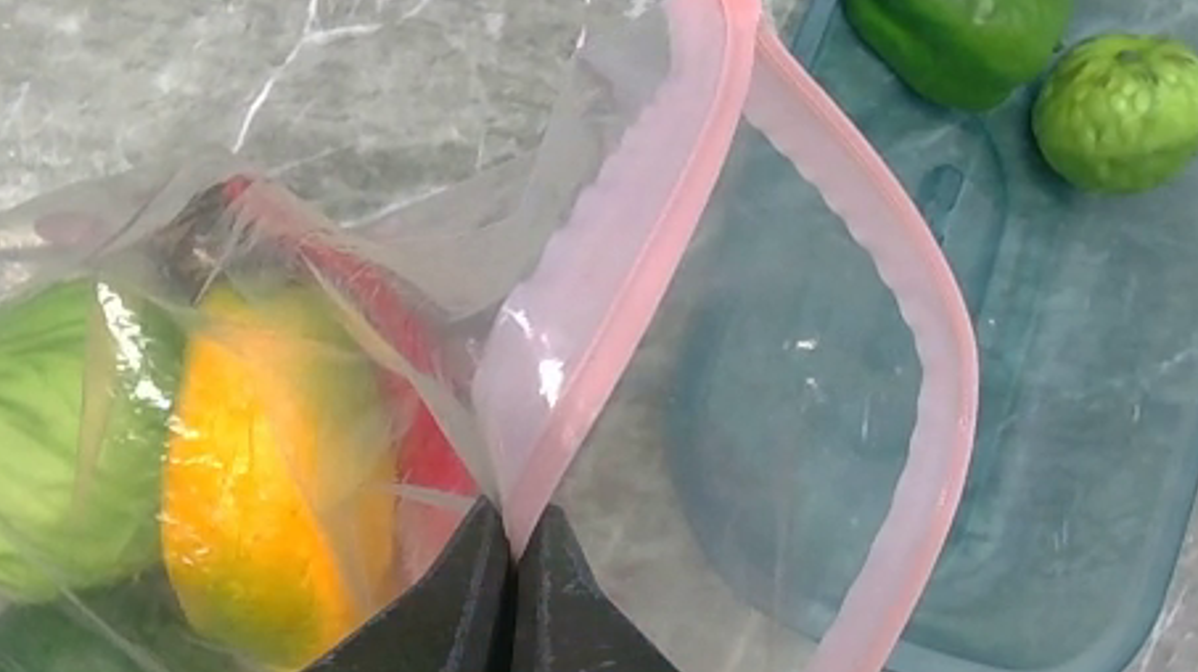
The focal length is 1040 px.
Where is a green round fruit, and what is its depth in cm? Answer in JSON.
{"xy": [1127, 109], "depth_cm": 46.2}
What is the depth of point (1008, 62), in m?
0.45
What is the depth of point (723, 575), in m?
0.47
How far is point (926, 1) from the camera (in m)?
0.44
